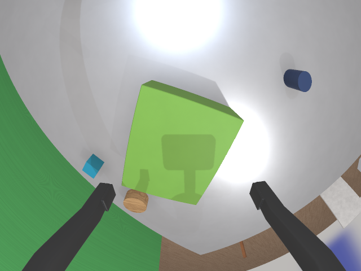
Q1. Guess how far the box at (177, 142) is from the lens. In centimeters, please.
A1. Its depth is about 20.3 cm.

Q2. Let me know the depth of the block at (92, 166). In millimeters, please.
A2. Maybe 272 mm.

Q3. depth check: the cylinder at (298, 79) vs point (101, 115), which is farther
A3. It would be point (101, 115).

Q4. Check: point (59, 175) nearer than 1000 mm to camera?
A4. Yes

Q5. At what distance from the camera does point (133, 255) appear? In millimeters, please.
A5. Approximately 511 mm.

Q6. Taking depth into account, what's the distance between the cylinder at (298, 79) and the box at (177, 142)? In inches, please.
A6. About 8.5 in.

